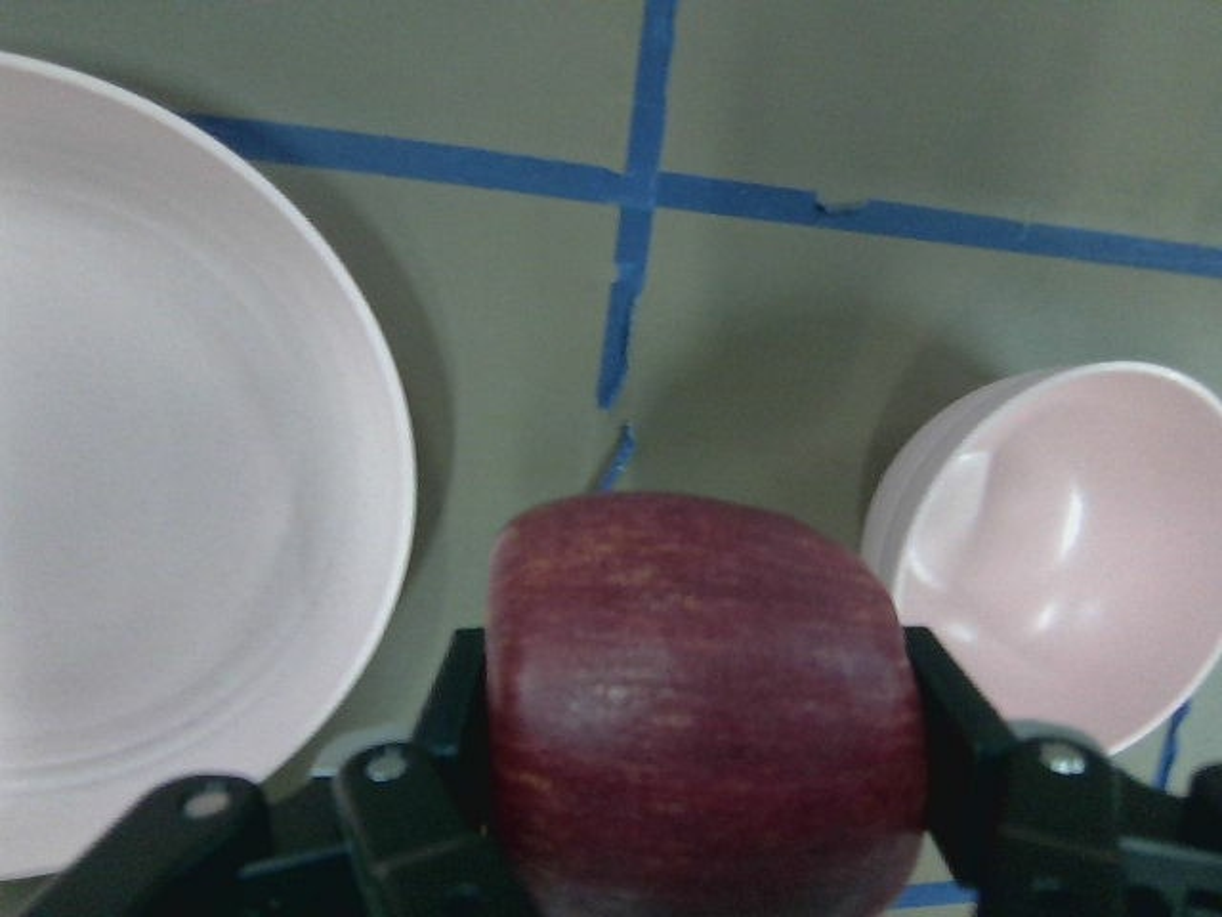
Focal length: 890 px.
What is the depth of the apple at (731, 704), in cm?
12.6
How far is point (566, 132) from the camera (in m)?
0.243
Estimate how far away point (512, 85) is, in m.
0.237
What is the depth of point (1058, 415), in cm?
28.0
